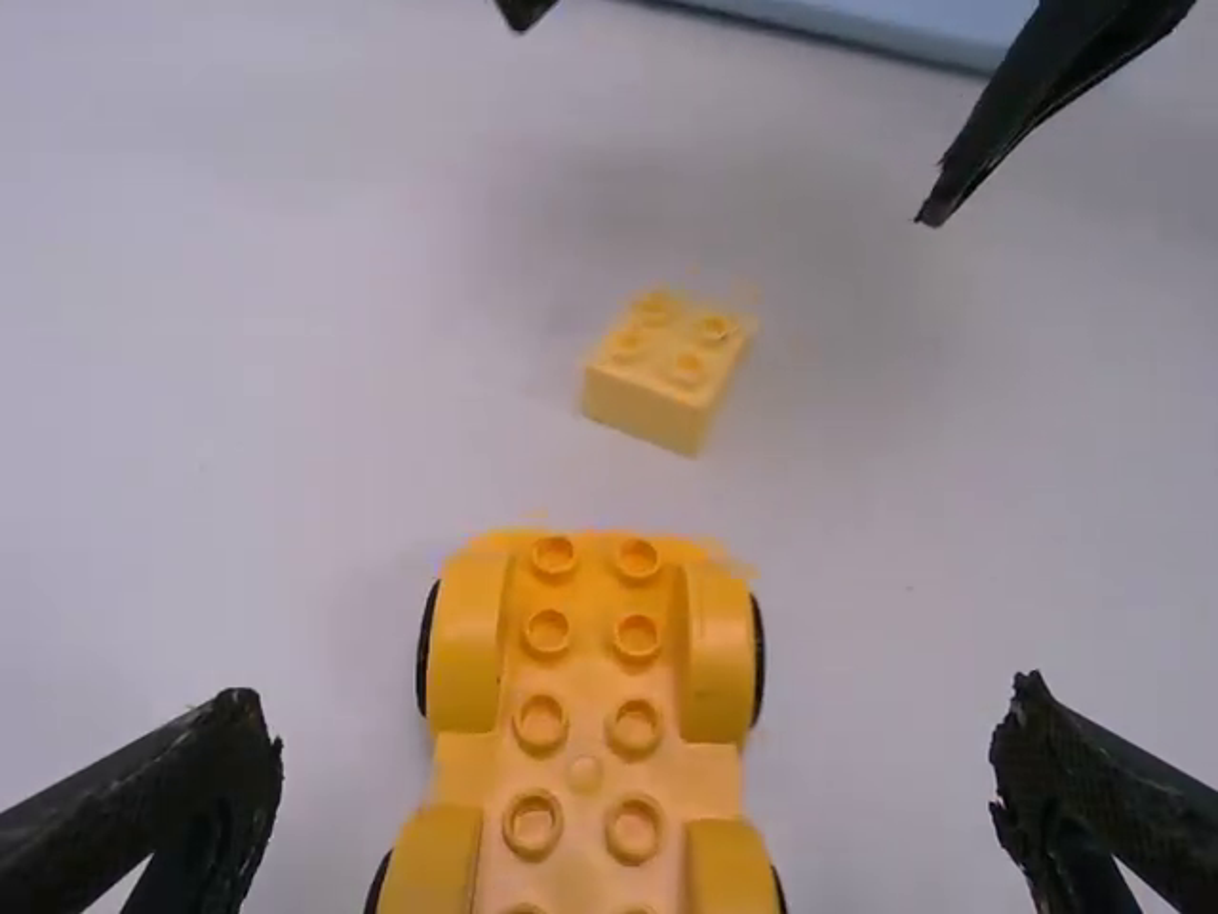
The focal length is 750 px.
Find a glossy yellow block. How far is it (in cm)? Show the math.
Pixel: (594, 686)
Endpoints: (431, 721), (750, 721)
Size in the image = 750 - 431 = 319 px
Real size ≈ 5.4 cm
Depth = focal length × real size / size in the image = 750 × 5.4 / 319 = 12.7 cm
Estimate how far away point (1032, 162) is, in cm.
30.4
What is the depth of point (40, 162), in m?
0.253
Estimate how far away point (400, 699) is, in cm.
14.9
